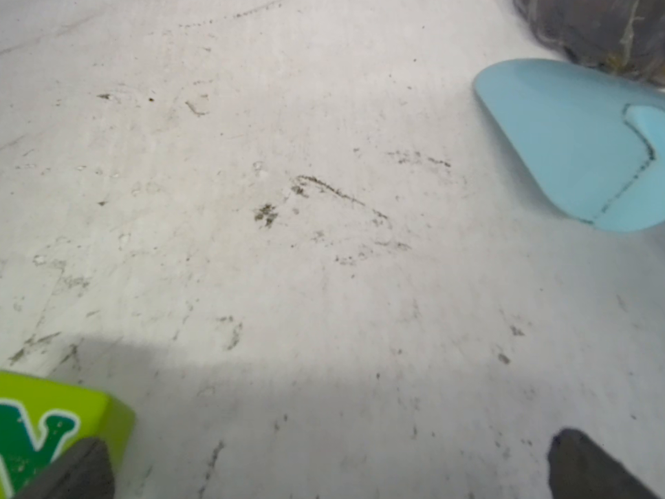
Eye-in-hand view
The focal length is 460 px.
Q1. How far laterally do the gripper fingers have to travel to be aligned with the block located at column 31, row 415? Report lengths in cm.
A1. 6.4 to the left

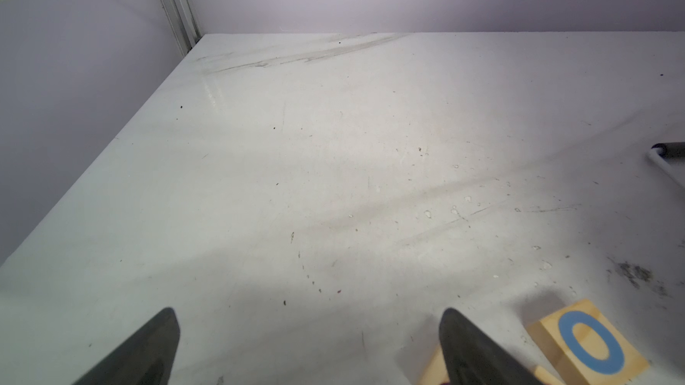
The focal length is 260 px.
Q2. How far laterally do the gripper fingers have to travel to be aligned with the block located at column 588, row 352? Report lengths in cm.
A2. 12.6 to the right

